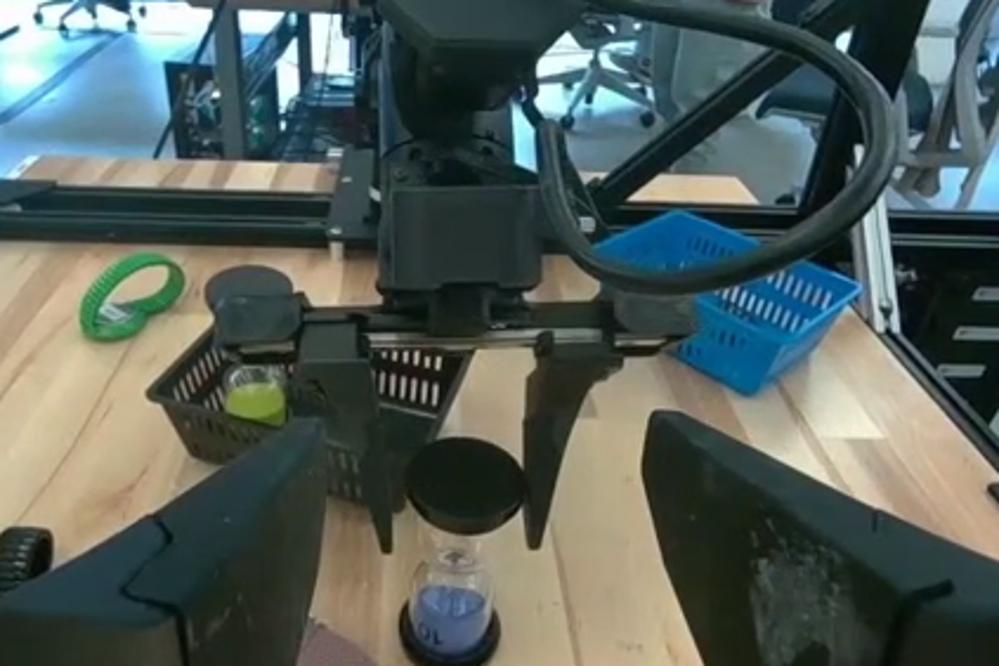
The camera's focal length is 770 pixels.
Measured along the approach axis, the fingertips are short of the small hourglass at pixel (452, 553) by 163 mm.
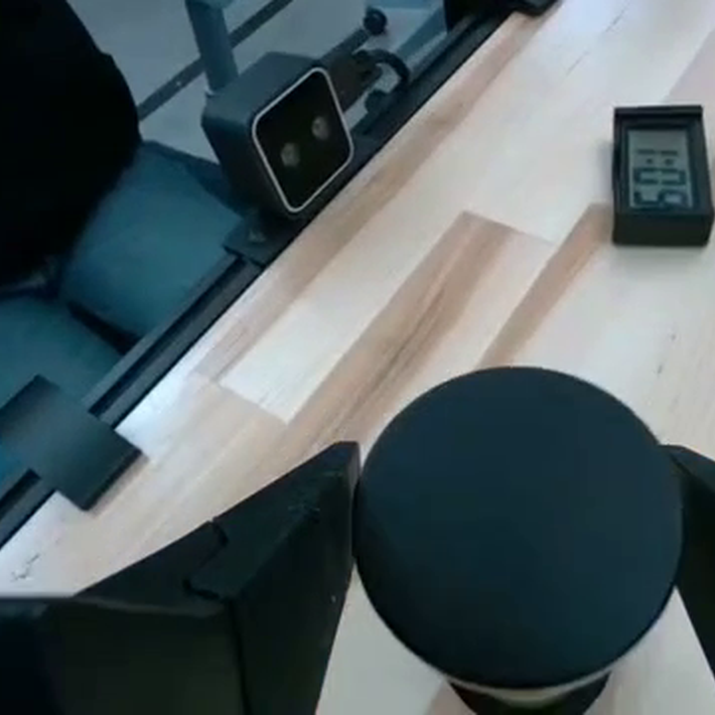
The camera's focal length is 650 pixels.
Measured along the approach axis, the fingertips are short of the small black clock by 156 mm.
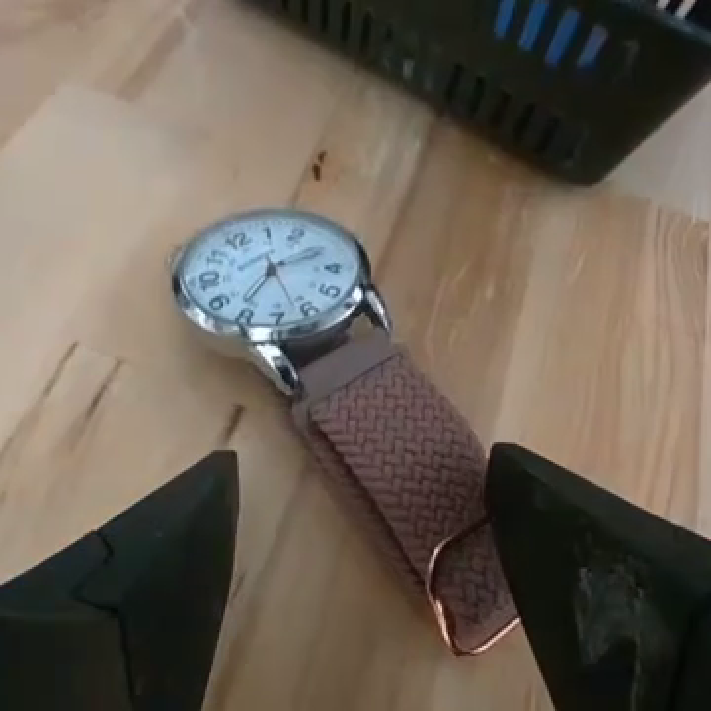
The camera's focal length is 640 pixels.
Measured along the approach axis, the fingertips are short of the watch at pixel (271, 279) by 26 mm.
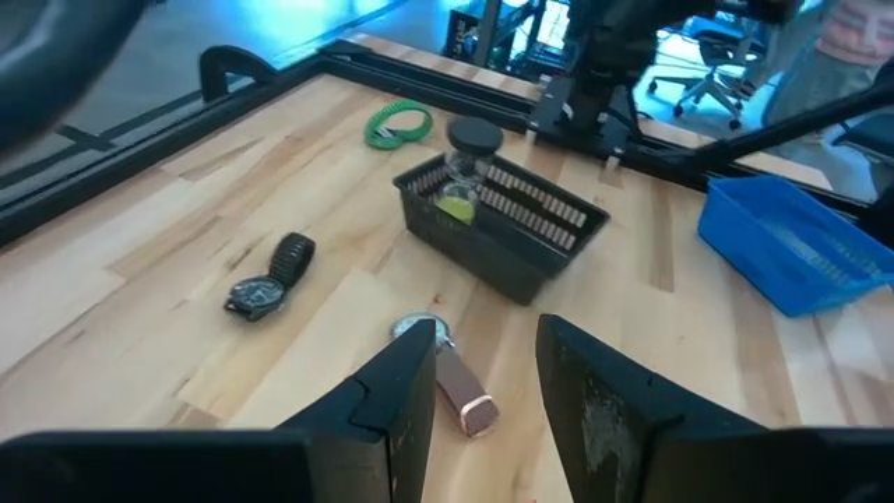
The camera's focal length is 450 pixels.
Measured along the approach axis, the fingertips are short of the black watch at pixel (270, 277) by 204 mm.
